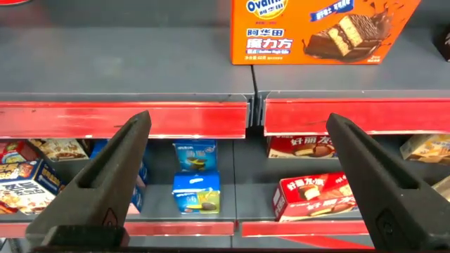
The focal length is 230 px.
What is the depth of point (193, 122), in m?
0.242
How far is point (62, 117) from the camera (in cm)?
23.6
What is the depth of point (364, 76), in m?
0.254
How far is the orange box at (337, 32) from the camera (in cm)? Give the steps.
Actual size: about 17.3 cm
Endpoints: (231, 32), (399, 32)
Apparent size = 399 - 231 = 168 px
Depth = focal length * actual size / apparent size = 230 * 17.3 / 168 = 23.7 cm
